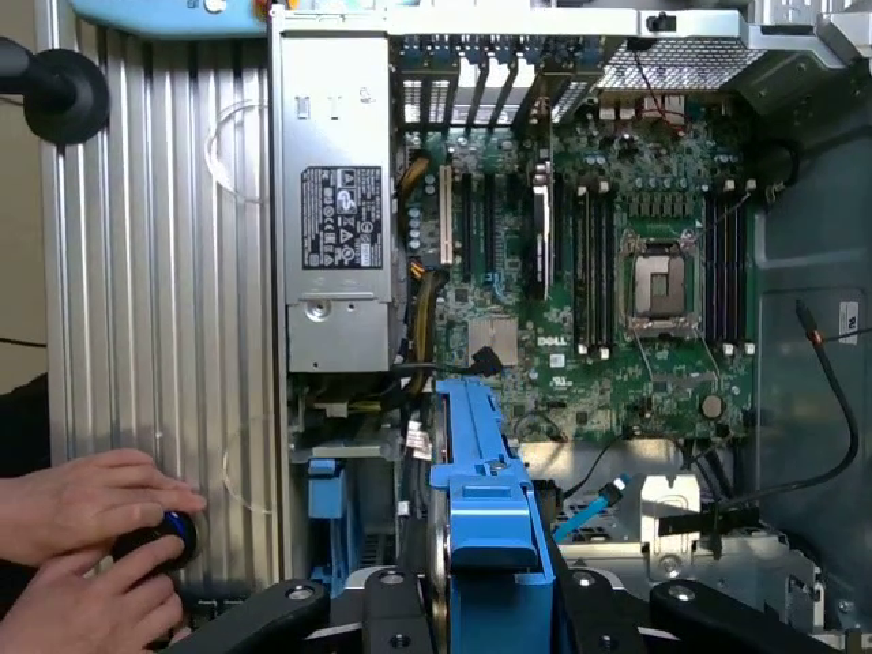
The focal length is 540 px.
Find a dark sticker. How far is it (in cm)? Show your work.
Position in the image: (341, 205)
Edge pixels: (342, 168), (342, 269)
Size in the image = 269 - 168 = 101 px
Real size: about 6.3 cm
Distance = focal length * real size / size in the image = 540 * 6.3 / 101 = 33.7 cm
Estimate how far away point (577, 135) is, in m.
0.48
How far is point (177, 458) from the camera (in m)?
0.51
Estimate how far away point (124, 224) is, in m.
0.50
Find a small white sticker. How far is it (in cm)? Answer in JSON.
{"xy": [849, 309], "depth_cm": 38.5}
